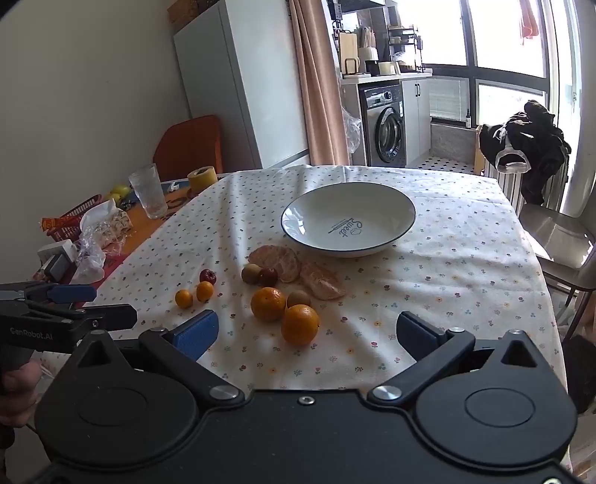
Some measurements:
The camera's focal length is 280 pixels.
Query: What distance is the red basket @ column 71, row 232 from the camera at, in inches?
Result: 23.6 in
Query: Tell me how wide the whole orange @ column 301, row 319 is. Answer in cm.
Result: 3.7 cm
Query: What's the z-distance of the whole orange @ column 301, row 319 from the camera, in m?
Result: 0.270 m
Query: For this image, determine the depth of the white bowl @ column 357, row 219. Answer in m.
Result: 0.457 m
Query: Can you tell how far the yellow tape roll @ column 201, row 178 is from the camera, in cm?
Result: 70.3 cm
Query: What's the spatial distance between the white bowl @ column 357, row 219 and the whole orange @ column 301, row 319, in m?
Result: 0.238 m
